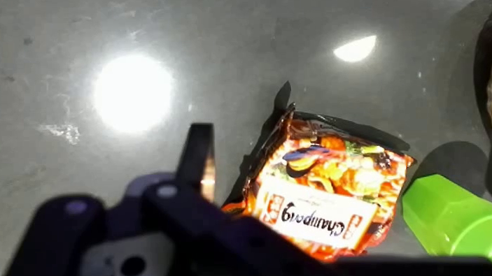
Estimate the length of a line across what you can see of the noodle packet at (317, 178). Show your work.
Physical size: about 15.7 cm
Edges: (260, 148), (393, 218)
Apparent size = sqrt((393 - 260)^2 + (218 - 148)^2) = 150 px
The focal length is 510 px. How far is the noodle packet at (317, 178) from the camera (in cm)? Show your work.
Distance from the camera = focal length * physical size / apparent size = 510 * 15.7 / 150 = 53.4 cm
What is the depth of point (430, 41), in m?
0.520
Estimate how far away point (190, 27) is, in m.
0.466
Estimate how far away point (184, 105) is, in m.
0.484
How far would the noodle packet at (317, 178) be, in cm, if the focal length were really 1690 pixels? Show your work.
Distance from the camera = focal length * physical size / apparent size = 1690 * 15.7 / 150 = 176.9 cm
